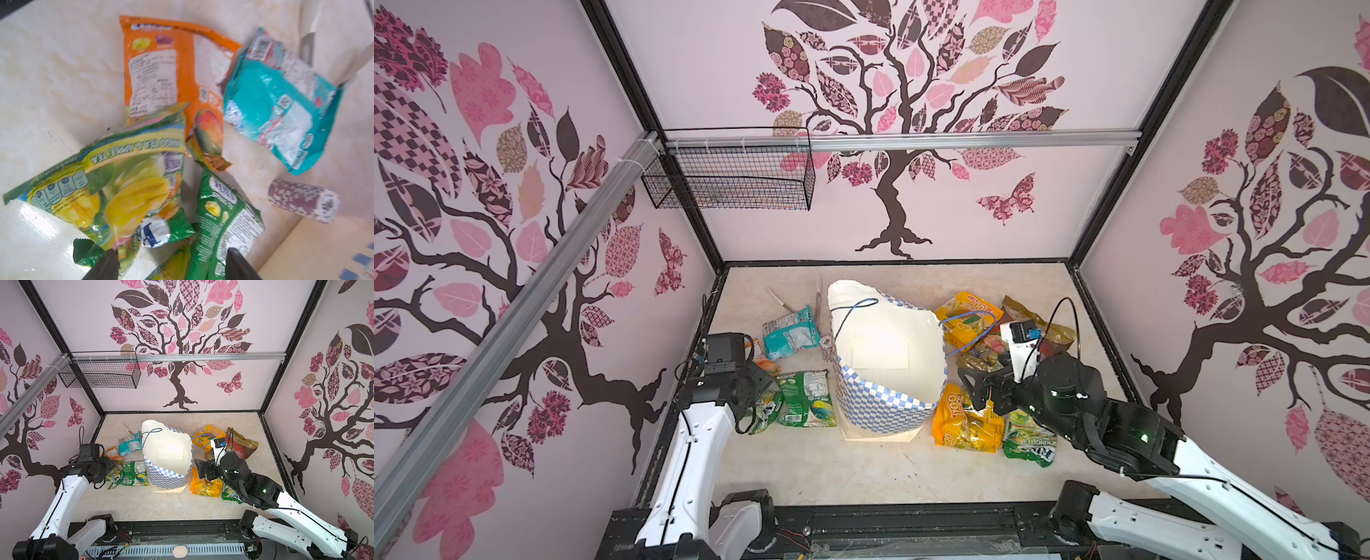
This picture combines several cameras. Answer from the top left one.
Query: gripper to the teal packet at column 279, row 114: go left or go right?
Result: Right.
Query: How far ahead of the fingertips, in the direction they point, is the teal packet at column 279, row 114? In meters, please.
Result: 0.159 m.
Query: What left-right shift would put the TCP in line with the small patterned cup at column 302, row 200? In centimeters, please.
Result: 16.3 cm to the right.
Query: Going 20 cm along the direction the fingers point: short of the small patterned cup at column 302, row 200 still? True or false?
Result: False.
